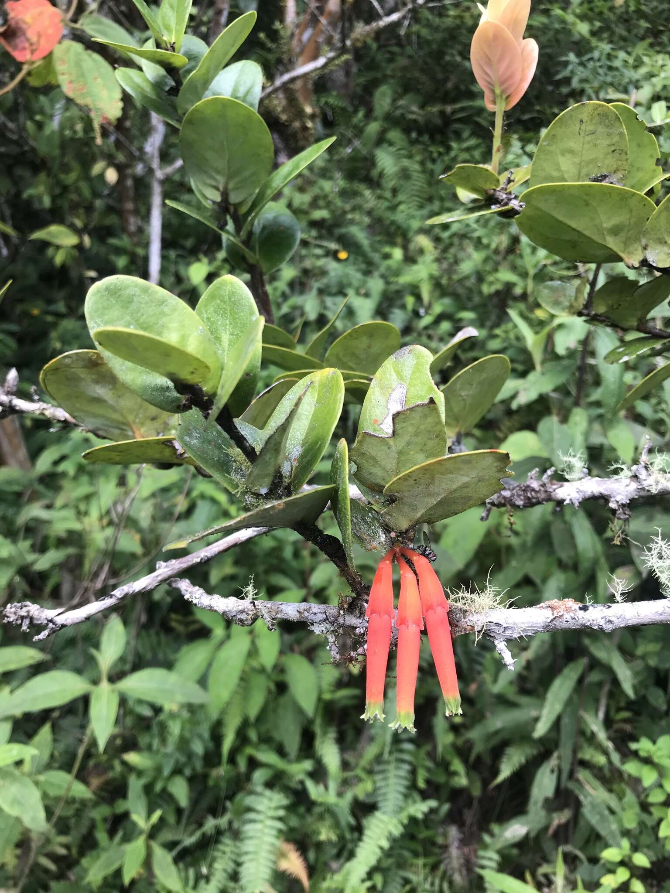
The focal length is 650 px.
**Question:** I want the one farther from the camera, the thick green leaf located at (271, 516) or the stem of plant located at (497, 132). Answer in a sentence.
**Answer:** It's the stem of plant.

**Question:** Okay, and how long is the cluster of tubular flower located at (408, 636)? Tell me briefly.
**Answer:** 5.6 centimeters.

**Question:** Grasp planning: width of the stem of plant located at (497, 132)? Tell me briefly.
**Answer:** Approximately 0.3 centimeters.

